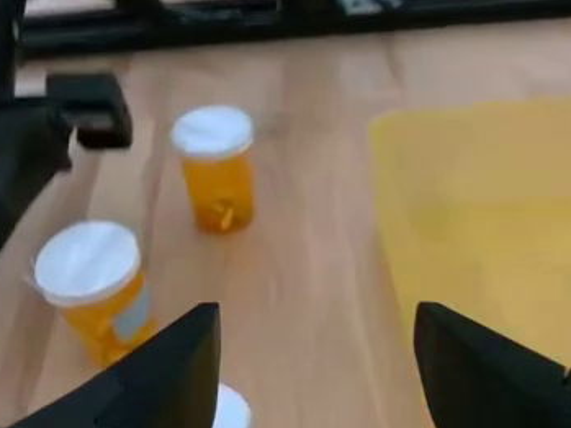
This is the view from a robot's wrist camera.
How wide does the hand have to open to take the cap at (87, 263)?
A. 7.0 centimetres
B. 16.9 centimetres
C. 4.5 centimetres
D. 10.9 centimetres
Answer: C.
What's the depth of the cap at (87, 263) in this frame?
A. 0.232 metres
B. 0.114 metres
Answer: A.
